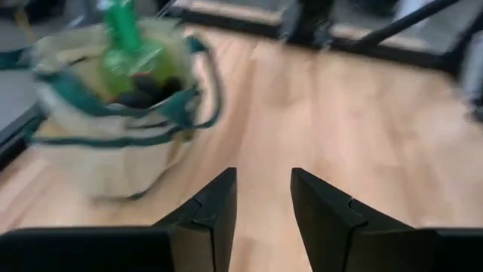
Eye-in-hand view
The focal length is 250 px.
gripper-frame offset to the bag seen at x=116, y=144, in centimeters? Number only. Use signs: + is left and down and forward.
[12.3, 2.3, 10.3]
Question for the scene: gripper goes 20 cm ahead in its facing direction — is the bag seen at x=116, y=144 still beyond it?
No
